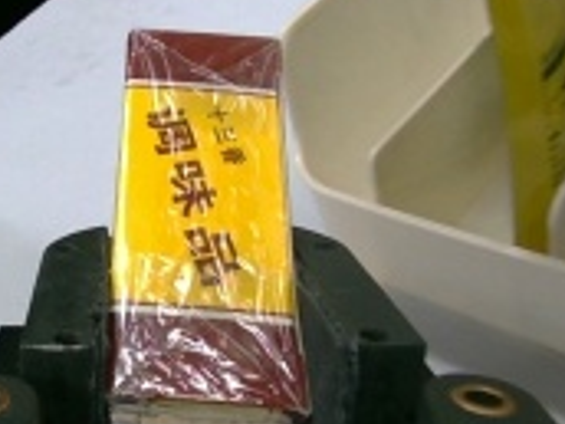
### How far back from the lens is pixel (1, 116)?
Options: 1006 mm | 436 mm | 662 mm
436 mm

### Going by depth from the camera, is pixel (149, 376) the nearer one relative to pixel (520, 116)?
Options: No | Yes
Yes

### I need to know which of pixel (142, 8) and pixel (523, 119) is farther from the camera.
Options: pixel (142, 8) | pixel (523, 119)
pixel (142, 8)

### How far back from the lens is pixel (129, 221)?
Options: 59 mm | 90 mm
90 mm

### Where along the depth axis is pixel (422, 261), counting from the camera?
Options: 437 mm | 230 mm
230 mm

